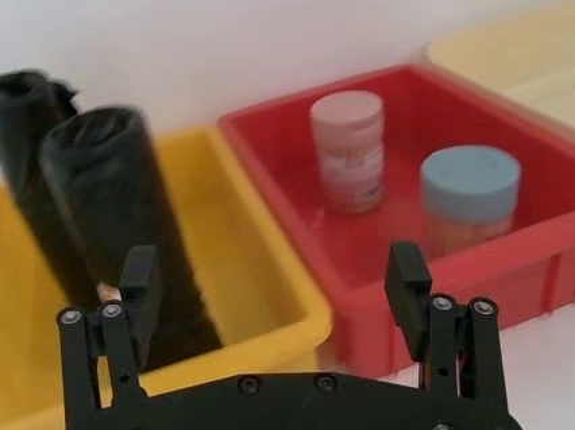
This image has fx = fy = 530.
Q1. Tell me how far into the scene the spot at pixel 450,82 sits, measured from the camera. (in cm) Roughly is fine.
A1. It's 42 centimetres away.

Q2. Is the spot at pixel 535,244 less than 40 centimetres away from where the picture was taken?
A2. Yes.

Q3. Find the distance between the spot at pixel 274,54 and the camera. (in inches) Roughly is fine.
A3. Depth: 17 inches.

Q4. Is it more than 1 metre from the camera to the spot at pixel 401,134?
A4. No.

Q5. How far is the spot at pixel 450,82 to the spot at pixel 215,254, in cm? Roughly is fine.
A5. Roughly 23 centimetres.

